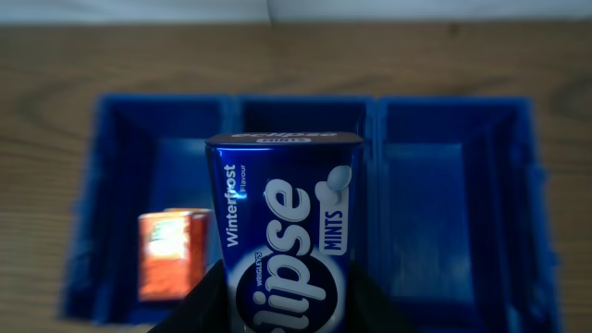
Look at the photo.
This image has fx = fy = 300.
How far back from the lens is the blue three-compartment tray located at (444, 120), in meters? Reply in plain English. The blue three-compartment tray located at (444, 120) lies at roughly 0.230m from the camera.
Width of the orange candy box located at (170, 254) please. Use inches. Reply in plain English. The true width of the orange candy box located at (170, 254) is 1.9in.
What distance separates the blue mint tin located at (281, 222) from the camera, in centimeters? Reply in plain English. The blue mint tin located at (281, 222) appears at a camera distance of 7.4cm.
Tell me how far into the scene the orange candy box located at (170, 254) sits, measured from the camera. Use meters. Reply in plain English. In camera coordinates, the orange candy box located at (170, 254) has a depth of 0.226m.
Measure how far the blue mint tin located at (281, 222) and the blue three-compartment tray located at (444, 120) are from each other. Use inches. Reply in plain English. The blue mint tin located at (281, 222) and the blue three-compartment tray located at (444, 120) are 8.0in apart.
